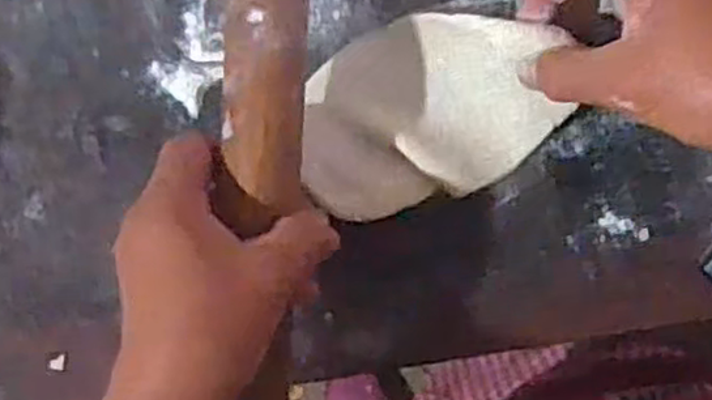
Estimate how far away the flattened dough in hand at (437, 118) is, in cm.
40.3
